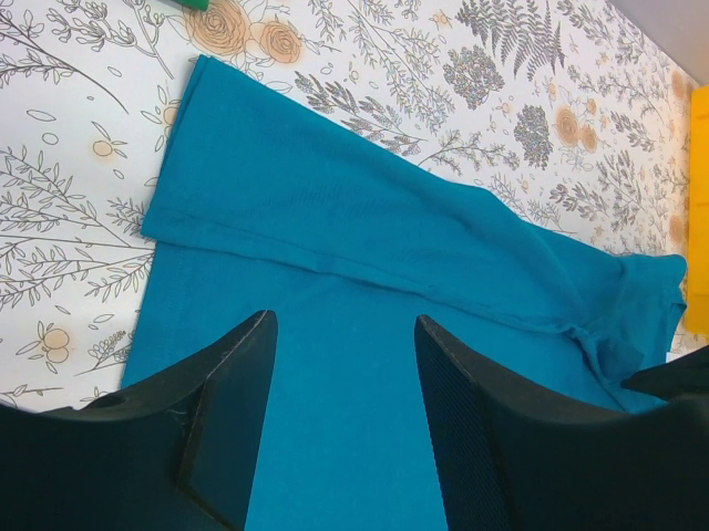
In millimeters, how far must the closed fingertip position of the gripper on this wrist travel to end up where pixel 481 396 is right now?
76

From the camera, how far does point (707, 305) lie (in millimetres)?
552

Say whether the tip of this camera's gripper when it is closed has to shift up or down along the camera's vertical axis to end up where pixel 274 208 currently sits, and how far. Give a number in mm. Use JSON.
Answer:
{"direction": "up", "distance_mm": 55}

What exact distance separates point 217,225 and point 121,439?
0.206 metres

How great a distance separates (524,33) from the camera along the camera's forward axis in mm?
411

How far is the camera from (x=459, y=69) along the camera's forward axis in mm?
360

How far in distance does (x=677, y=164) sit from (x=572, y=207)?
267 millimetres

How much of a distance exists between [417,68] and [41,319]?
29.9 cm

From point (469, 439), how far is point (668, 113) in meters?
0.681

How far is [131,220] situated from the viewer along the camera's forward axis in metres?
0.225

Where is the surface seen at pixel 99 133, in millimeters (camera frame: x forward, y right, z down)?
(219, -126, -69)

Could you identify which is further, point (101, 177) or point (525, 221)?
point (525, 221)

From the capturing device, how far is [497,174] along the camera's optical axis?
0.382 m

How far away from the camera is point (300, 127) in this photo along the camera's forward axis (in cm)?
27.3

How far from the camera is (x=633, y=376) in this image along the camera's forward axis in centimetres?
41.5

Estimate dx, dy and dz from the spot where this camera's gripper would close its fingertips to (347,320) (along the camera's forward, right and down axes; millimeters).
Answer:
(141, 2, 16)

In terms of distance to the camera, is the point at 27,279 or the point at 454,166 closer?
the point at 27,279

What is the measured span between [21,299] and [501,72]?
0.398 metres

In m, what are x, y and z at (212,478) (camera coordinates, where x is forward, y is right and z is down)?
(0.083, -0.026, 0.040)

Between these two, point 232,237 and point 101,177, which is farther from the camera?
point 232,237

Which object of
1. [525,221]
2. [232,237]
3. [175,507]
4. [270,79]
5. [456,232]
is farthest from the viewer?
[525,221]

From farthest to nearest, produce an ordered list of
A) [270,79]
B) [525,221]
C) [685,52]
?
[685,52]
[525,221]
[270,79]

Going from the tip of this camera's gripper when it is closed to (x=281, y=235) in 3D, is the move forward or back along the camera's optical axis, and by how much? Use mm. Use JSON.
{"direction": "forward", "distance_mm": 117}

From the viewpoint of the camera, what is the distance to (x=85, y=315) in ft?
0.699

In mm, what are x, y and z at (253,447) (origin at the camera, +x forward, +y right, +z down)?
(117, -25, 48)

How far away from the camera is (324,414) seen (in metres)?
0.279

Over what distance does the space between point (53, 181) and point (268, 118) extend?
0.391ft
